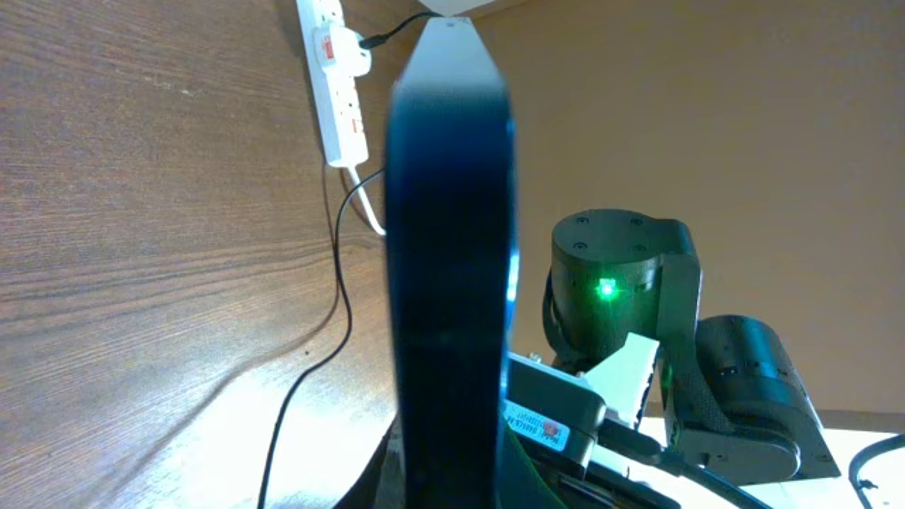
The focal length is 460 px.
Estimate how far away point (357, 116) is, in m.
0.563
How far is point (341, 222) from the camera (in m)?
0.554
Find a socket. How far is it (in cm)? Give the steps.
Location: (334, 91)
Opposite edges: (311, 86), (353, 78)
Size in the image = √((353 - 311)² + (86 - 78)²) = 43 px
True size ≈ 5.3 cm
Depth = focal length × true size / size in the image = 460 × 5.3 / 43 = 56.7 cm
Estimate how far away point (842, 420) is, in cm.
73.0
